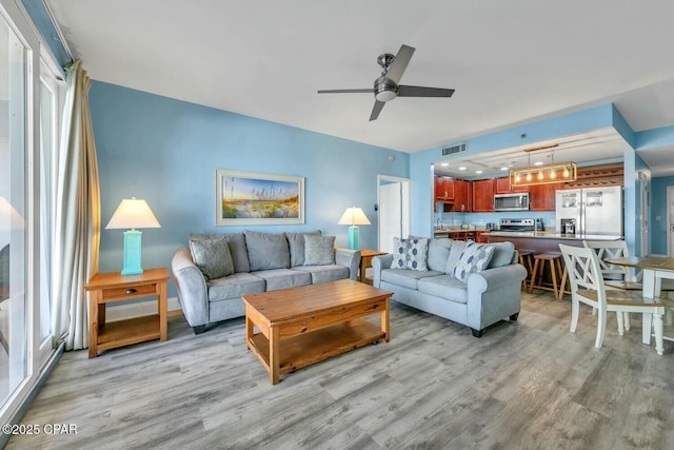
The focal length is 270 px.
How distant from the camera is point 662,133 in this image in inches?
169

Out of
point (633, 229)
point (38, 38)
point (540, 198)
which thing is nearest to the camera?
point (38, 38)

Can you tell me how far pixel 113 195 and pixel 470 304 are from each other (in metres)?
3.99

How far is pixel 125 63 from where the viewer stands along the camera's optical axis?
2.61 meters

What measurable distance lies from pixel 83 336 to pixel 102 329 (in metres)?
0.21

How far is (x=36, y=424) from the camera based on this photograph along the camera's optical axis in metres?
1.53

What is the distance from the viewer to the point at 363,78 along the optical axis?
2832mm

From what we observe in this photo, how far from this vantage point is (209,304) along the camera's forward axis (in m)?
2.76

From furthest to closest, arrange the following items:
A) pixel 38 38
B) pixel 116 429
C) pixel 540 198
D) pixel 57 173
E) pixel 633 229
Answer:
pixel 540 198, pixel 633 229, pixel 57 173, pixel 38 38, pixel 116 429

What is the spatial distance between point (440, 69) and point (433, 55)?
27 cm

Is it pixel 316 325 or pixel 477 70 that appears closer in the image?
pixel 316 325

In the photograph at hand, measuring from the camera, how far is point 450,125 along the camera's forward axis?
166 inches

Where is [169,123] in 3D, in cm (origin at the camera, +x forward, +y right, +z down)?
(334, -207, -125)

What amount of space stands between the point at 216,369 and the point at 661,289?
4161mm

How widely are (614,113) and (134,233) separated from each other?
5.80 metres

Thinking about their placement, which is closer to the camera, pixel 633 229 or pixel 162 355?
pixel 162 355

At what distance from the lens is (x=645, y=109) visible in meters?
3.56

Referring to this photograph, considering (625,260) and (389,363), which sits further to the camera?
(625,260)

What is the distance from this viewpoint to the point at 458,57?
97.0 inches

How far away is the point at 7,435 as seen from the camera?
1.41 metres

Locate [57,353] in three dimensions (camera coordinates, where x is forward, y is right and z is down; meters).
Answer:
(2.20, -2.27, 1.04)

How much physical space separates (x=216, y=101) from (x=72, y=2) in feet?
5.18

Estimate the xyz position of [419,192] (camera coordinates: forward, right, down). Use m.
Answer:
(5.80, 1.77, -0.70)
